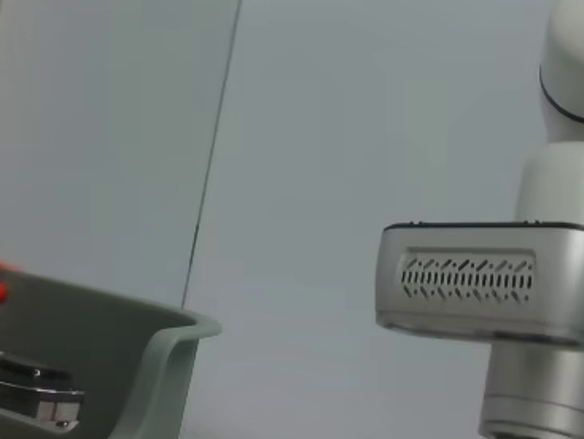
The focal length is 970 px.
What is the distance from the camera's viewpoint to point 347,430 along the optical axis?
944 mm

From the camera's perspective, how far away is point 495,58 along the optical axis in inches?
36.52

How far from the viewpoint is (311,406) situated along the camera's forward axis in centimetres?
95.6

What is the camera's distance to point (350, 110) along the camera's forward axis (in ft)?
3.181

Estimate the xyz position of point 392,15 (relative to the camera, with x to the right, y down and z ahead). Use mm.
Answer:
(99, -203, 961)

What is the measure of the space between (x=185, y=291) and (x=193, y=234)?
0.061 m

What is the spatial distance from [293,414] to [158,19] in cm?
40.2

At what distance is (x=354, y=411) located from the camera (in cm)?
94.4

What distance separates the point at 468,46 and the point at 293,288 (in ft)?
0.955

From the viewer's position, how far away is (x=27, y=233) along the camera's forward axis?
0.713 meters

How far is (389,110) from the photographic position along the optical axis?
957 millimetres

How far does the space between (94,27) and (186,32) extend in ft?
0.546

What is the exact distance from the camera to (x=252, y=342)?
981mm

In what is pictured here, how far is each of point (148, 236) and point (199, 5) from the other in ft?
0.753

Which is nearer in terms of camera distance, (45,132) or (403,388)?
(45,132)

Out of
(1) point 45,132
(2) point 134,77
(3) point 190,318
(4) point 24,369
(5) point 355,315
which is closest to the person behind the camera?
(3) point 190,318

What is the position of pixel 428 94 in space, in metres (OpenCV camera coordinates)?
(0.133, -0.122, 0.946)

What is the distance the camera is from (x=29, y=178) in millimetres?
704

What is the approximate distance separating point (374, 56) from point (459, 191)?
15.9 centimetres

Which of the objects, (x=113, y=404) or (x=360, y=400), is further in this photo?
(x=360, y=400)

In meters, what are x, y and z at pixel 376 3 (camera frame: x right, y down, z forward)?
(0.084, -0.216, 0.967)

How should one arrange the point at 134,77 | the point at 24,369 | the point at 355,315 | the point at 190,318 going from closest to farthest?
the point at 190,318, the point at 24,369, the point at 134,77, the point at 355,315

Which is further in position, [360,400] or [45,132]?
[360,400]
